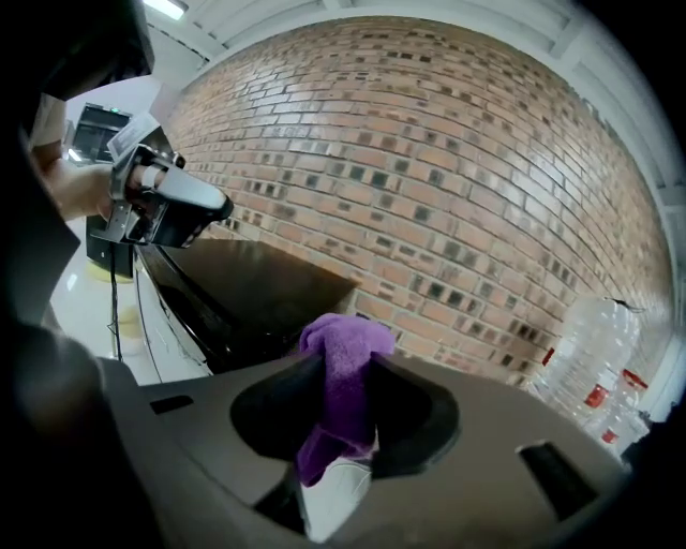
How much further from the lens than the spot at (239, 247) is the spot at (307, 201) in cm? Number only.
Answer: 10.1
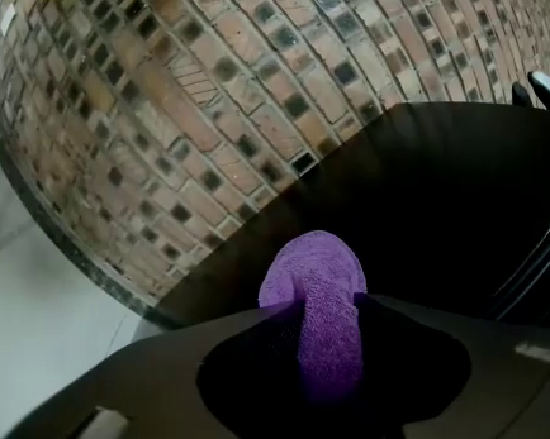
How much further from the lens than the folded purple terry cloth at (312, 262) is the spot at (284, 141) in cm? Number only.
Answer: 26.8
